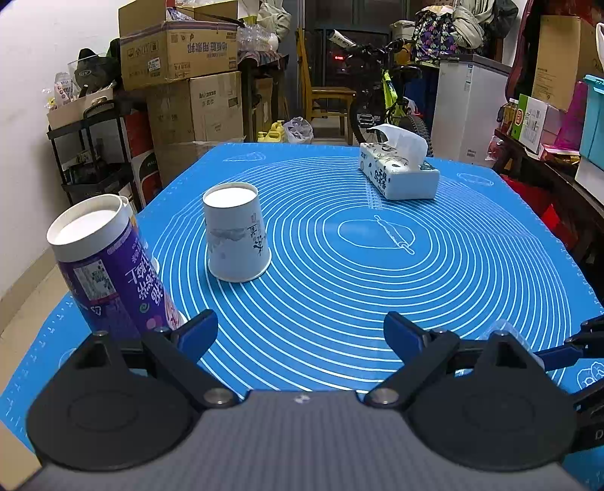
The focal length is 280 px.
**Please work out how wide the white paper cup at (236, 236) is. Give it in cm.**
5.5 centimetres

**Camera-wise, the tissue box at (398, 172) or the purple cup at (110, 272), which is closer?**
the purple cup

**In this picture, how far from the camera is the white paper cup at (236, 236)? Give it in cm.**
24.2 centimetres

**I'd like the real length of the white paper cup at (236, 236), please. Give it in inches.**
3.8 inches

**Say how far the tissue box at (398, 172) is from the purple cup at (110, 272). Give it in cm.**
36.6 centimetres

